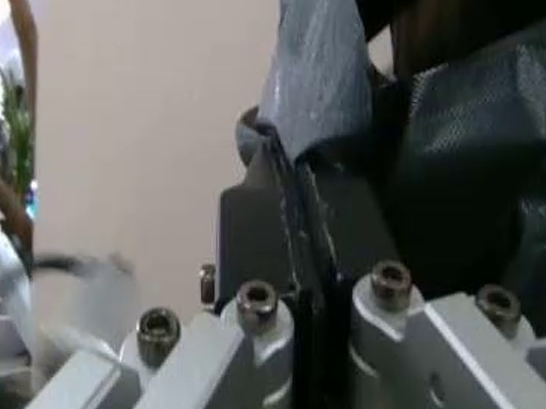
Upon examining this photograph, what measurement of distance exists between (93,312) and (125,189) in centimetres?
11.2

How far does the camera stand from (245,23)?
0.452 m

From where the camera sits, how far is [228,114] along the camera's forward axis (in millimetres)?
458

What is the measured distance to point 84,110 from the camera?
566mm

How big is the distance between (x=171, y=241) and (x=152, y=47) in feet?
0.526

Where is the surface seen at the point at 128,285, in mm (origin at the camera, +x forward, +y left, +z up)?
(517, 156, -65)

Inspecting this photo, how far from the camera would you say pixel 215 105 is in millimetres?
466

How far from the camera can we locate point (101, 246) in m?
0.541

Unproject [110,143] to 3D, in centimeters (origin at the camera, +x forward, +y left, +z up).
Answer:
(54.0, 18.6, 5.3)

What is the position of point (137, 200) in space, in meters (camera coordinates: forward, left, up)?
(0.516, 0.147, 0.004)

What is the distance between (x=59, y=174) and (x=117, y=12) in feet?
0.553

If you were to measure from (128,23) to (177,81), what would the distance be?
9.8 cm

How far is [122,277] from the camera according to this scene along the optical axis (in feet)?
1.710

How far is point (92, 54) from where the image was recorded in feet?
1.844

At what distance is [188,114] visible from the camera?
0.483 metres

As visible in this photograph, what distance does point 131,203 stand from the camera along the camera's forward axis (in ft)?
1.706
